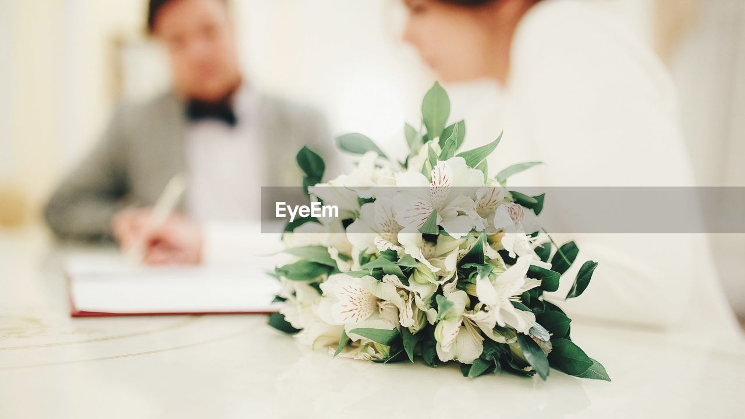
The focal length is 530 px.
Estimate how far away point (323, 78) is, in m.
1.158
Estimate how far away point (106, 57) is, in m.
1.346
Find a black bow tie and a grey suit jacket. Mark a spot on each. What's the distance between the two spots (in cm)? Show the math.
Black bow tie: pixel (210, 111), depth: about 118.6 cm
Grey suit jacket: pixel (163, 158), depth: about 110.9 cm
Offset across the image: about 13.5 cm
Depth offset = 118.6 - 110.9 = 7.7 cm
Distance = sqrt(offset across the image^2 + depth offset^2) = sqrt(13.5^2 + 7.7^2) = 15.5 cm
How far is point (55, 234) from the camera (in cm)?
94.4
